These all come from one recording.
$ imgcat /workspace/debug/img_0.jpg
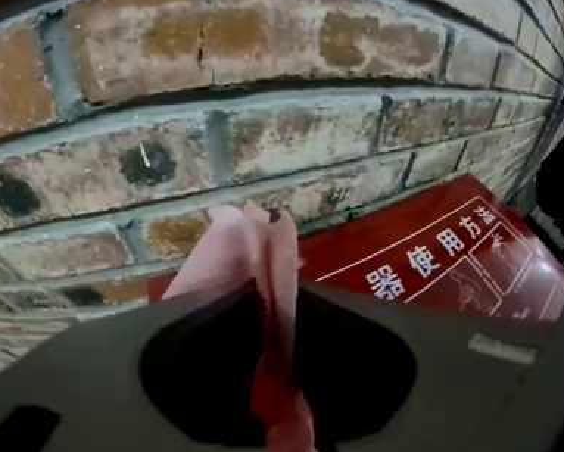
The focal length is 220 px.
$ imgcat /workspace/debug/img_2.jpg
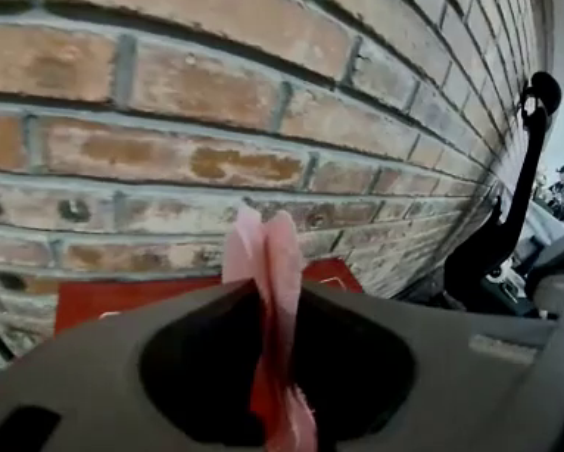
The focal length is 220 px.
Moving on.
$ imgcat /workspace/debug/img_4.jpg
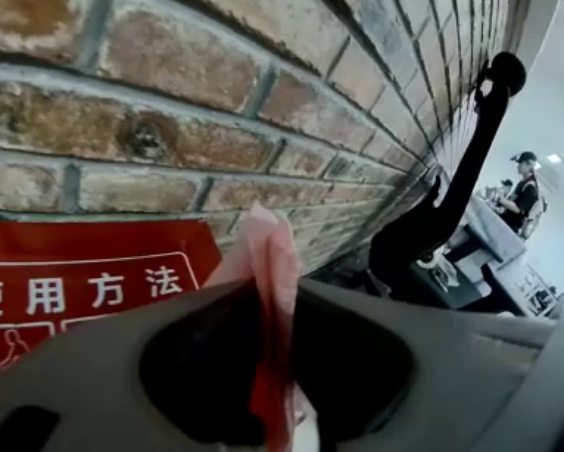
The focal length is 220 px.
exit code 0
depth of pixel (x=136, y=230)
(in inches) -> ~6.2 in
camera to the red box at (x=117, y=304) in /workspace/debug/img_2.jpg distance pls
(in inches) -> ~6.8 in
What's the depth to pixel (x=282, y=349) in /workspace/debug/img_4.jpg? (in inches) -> ~4.2 in
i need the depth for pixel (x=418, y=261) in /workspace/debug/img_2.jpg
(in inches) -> ~33.1 in
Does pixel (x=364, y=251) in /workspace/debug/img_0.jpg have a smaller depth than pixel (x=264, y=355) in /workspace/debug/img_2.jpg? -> no
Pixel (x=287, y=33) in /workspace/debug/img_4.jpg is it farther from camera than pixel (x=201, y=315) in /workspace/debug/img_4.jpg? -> yes
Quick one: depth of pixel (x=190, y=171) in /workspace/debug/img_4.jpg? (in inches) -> ~7.1 in
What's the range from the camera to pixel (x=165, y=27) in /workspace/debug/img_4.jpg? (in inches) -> ~3.2 in
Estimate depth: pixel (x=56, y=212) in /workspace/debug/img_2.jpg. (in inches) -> ~5.3 in
